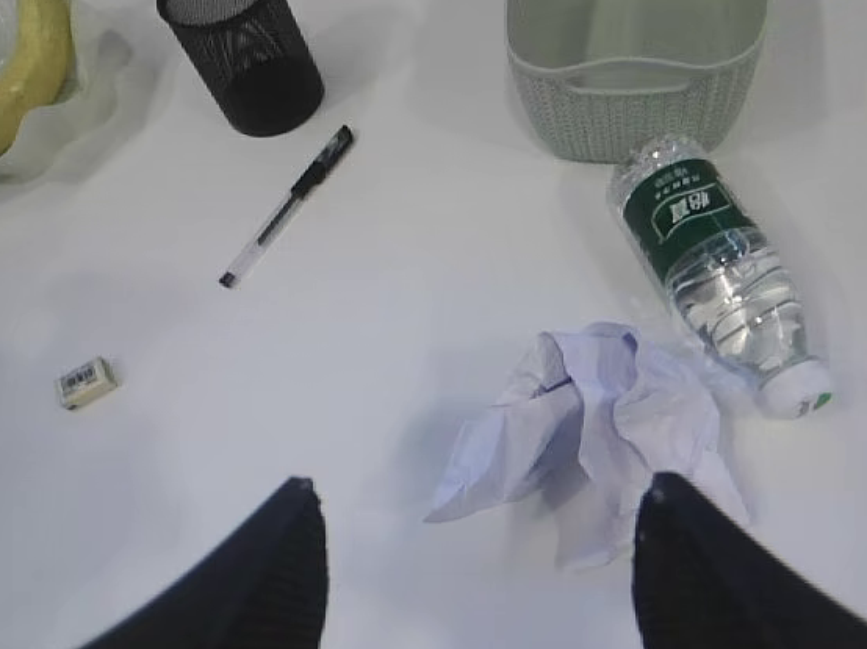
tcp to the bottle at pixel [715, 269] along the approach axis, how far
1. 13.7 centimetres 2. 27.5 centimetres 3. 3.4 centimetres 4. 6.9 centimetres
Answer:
2
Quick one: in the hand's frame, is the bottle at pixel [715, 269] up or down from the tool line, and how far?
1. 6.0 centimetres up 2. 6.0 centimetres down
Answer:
2
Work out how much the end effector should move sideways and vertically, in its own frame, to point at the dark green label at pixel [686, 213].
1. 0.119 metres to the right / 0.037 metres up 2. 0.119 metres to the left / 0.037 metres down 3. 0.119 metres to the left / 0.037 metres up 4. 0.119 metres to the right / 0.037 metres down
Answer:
4
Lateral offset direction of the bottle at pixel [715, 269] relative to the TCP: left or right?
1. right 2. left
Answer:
1
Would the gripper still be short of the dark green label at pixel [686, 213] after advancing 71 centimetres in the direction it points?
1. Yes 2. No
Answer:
2
